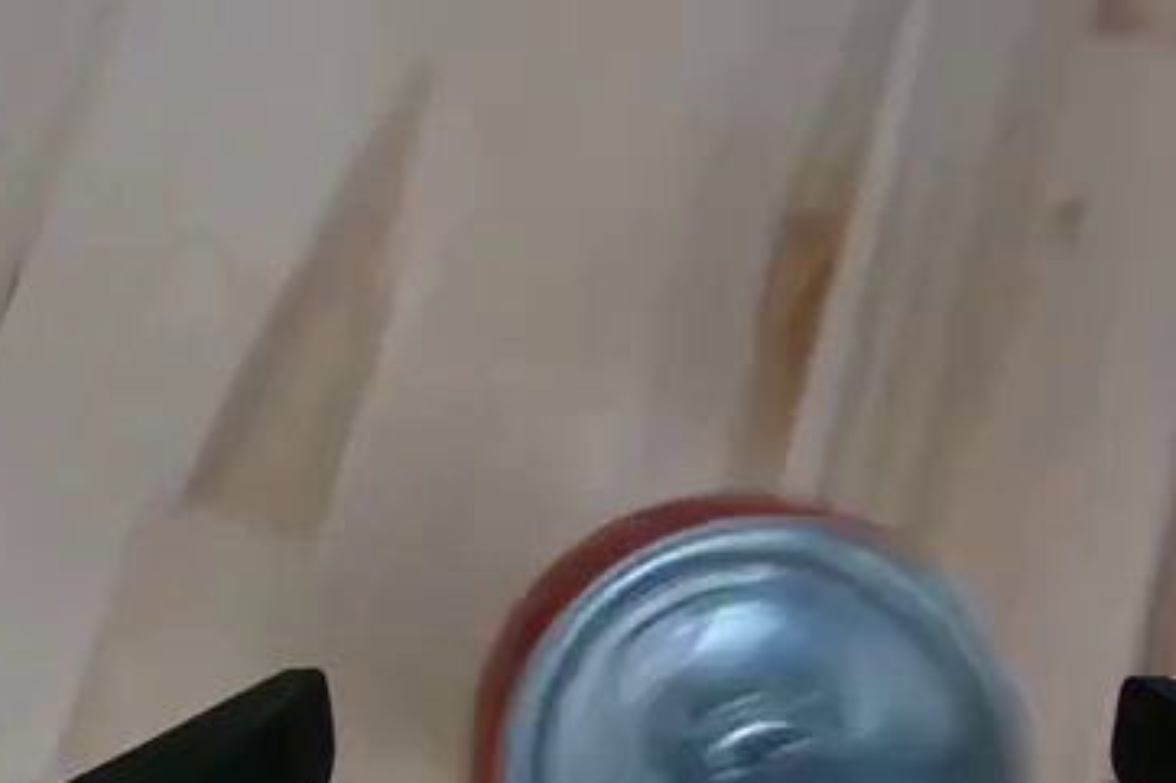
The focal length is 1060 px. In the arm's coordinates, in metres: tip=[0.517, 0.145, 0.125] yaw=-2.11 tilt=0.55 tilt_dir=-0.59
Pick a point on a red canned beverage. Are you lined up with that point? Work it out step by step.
Red canned beverage: at (755, 774)
Going straight down, the gripper lands at: (751, 713)
Error right in the image: about 0.000 m
Error up in the image: about -0.006 m
Image right, in the arm's axes = (cos(yaw), sin(yaw)) = (cos(-2.11), sin(-2.11)) = (-0.513, -0.858)
Image up, in the arm's axes = (-sin(yaw), cos(yaw)) = (0.858, -0.513)
Move = error right * image right + error up * image up = 0.000 * (-0.513, -0.858) + (-0.006) * (0.858, -0.513) = (-0.005, 0.003) m
Target = tip + move = (0.517, 0.145) + (-0.005, 0.003) = (0.512, 0.148) m
Length of the move = sqrt((-0.005)^2 + 0.003^2) = 0.006 m
Lined up (within 0.02 m)? 0.006 < 0.02, so yes
